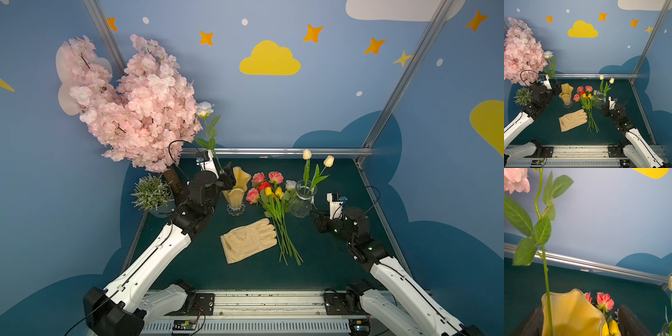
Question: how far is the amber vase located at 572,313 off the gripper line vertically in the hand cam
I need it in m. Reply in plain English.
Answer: Measured in the wrist cam image, the amber vase located at 572,313's vertical distance from the end effector's aim line is 0.143 m down.

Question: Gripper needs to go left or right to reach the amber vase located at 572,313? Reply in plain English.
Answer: Relative to the gripper, the amber vase located at 572,313 is on the left.

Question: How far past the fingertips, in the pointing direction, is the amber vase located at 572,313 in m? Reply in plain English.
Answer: Along the gripper's pointing direction, the amber vase located at 572,313 lies ahead of the fingertips by 0.087 m.

